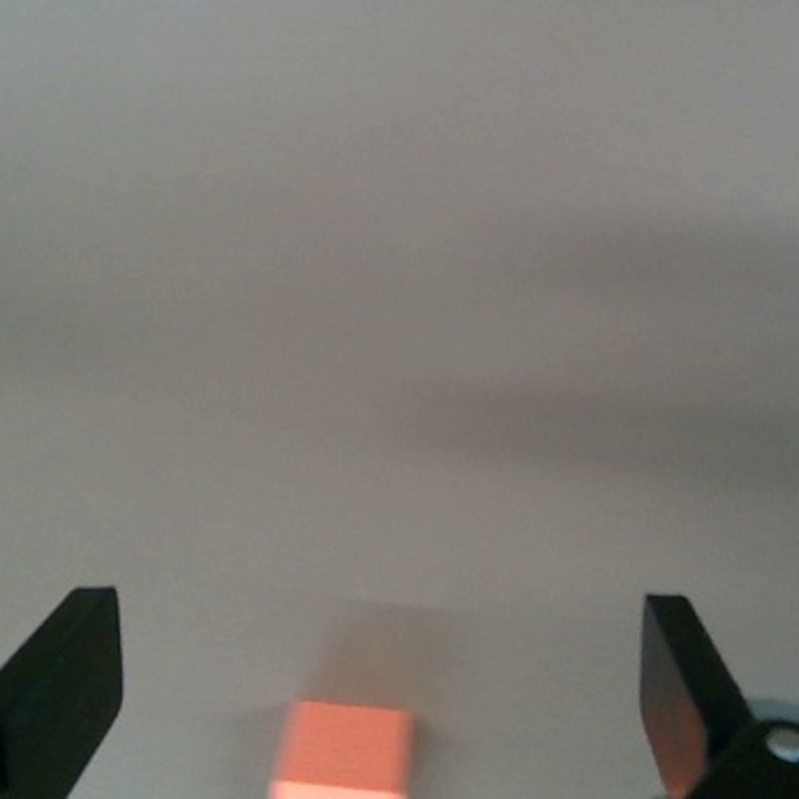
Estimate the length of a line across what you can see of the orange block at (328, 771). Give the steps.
Physical span: about 6.4 cm
Opposite edges: (278, 768), (407, 777)
Span in the image = sqrt((407 - 278)^2 + (777 - 768)^2) = 129 px
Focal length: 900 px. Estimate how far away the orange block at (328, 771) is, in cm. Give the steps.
Depth = focal length * physical span / span in the image = 900 * 6.4 / 129 = 44.7 cm
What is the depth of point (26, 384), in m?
0.438
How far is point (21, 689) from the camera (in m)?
0.117
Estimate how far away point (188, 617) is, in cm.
47.3
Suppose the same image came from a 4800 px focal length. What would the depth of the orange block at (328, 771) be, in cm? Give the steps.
Depth = focal length * physical span / span in the image = 4800 * 6.4 / 129 = 238.1 cm
